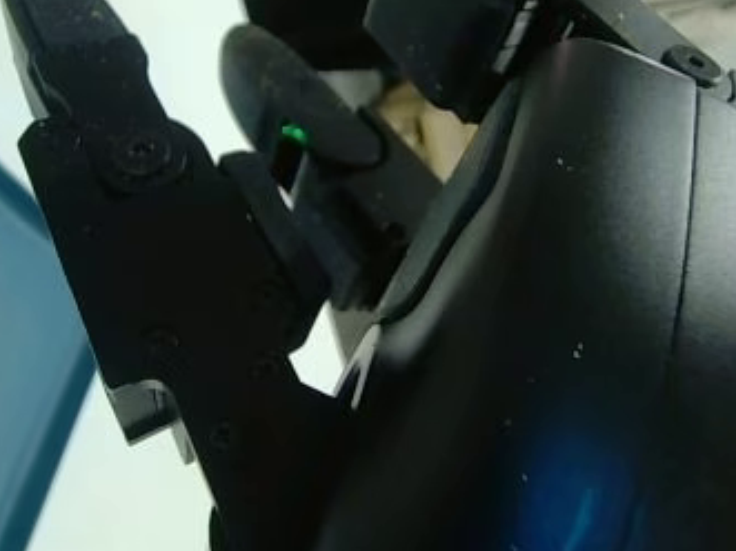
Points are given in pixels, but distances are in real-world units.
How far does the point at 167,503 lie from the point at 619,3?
1.372 ft

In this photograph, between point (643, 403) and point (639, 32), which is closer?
point (643, 403)

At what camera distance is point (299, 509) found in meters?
0.067

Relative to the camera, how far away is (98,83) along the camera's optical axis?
8.2cm

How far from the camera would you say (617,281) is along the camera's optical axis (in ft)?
0.206

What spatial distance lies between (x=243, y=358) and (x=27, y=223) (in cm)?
29.3

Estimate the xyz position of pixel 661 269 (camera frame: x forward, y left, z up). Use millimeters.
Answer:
(64, -28, 1)

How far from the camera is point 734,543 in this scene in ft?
0.187

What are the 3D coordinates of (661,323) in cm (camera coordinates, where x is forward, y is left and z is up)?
(6.2, -2.6, -0.4)

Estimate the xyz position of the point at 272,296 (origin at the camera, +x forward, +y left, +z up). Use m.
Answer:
(0.075, 0.011, -0.002)

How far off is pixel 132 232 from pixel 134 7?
0.383 m

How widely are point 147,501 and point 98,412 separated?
7.1 centimetres

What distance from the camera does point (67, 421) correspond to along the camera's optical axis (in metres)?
0.346

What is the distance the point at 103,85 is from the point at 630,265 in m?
0.066

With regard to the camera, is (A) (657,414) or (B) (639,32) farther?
(B) (639,32)

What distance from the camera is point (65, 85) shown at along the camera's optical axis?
81 mm

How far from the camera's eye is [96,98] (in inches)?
3.19

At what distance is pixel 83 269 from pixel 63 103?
0.024m

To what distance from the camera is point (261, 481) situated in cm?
6.7

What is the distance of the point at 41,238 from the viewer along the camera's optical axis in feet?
1.081

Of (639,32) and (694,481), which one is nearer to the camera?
(694,481)
